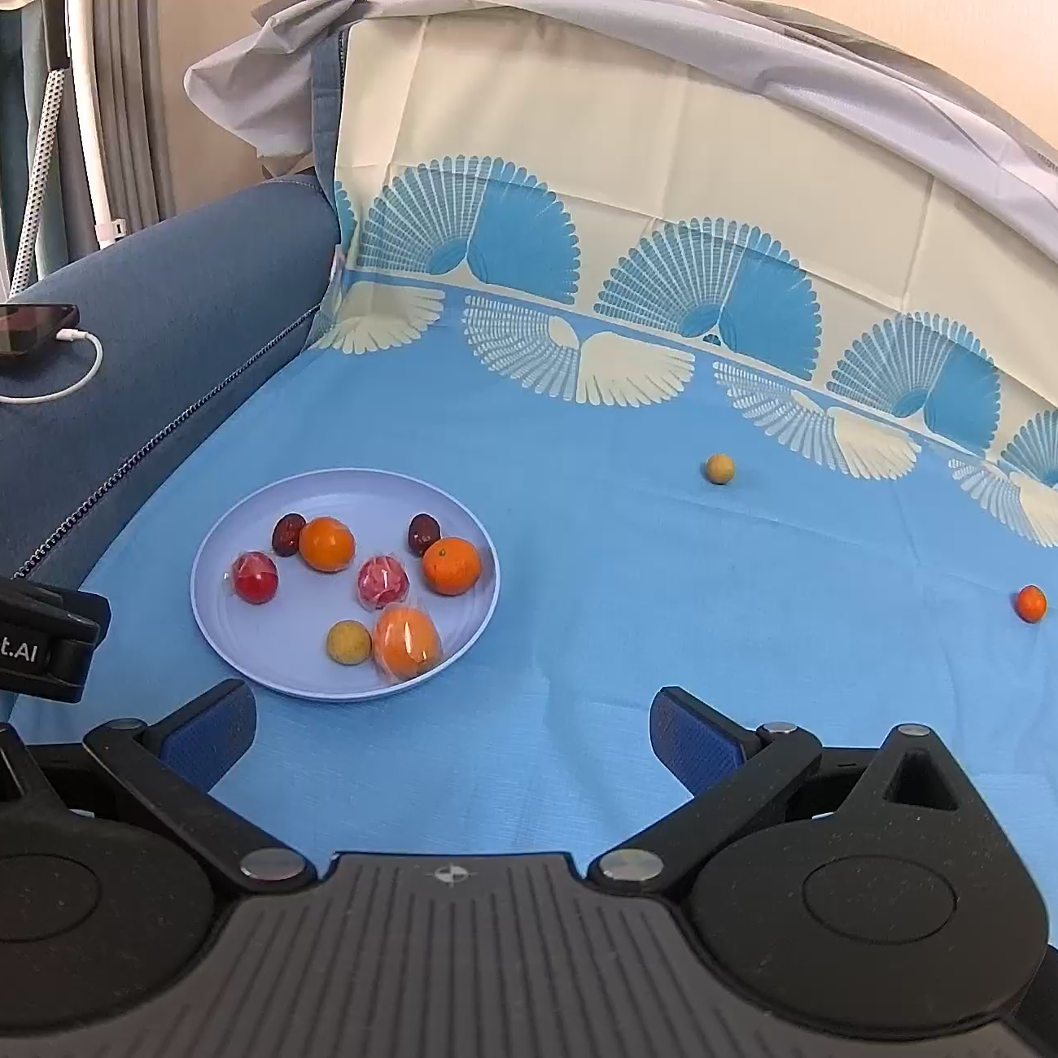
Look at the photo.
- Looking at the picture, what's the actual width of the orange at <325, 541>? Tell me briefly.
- A gripper closing on the orange at <325, 541> needs an opening of about 3.8 centimetres.
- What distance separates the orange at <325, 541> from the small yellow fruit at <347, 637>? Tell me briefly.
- Going straight from the orange at <325, 541> to the small yellow fruit at <347, 637> covers 7.5 centimetres.
